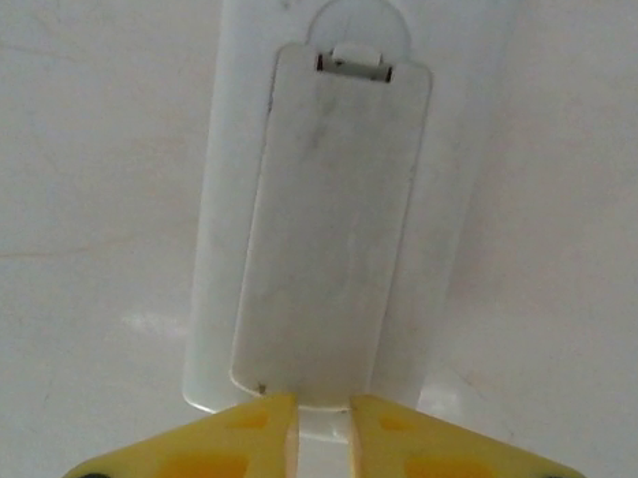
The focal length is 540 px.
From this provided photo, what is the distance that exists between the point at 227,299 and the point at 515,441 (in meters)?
0.076

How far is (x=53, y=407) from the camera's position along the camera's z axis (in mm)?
134

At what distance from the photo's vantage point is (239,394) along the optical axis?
0.103 m

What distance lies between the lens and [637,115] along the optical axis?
10.1 cm

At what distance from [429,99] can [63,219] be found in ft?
0.272

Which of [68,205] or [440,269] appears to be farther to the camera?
[68,205]

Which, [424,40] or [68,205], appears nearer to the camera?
[424,40]

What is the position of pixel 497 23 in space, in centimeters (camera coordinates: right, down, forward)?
(2.9, -3.4, 8.5)

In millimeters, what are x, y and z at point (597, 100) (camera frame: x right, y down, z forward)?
(53, -26, 101)

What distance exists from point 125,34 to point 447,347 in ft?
0.308

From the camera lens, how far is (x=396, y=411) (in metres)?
0.082

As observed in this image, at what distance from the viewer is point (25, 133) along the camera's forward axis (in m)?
0.113

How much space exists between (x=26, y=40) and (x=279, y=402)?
0.087m

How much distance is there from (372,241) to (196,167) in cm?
4.3

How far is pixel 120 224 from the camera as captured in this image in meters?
0.117

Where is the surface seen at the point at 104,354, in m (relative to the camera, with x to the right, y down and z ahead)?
(-0.051, 0.027, 0.128)

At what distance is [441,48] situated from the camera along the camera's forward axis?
0.085m

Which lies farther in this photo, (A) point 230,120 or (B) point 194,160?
(B) point 194,160

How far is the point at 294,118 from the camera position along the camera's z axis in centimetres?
8.7

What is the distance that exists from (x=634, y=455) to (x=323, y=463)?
0.072m

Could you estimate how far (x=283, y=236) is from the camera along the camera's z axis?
0.093 meters
